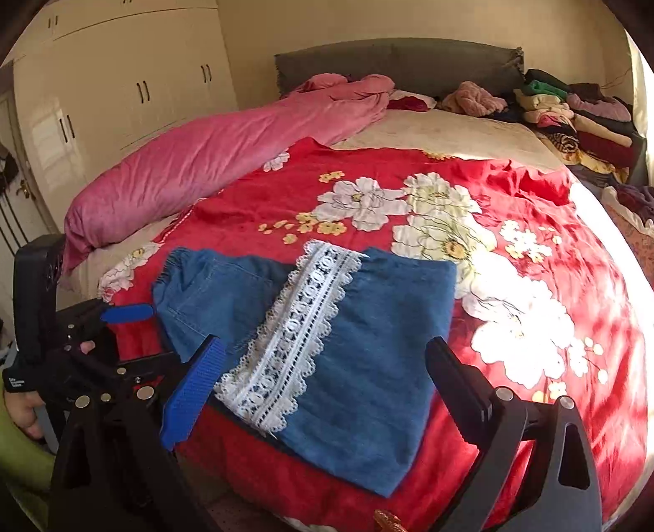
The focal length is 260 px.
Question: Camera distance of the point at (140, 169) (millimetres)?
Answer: 477 mm

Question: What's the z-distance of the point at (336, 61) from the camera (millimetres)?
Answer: 1661 mm

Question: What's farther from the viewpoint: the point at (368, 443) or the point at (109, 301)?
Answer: the point at (109, 301)

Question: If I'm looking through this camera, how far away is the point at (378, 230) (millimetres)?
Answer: 358 mm

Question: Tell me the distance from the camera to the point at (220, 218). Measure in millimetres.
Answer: 483 mm

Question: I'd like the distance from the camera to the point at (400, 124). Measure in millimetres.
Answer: 1041 mm

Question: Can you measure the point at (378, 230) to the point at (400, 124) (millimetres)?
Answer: 959 mm

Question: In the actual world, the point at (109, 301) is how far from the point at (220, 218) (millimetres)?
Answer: 275 mm

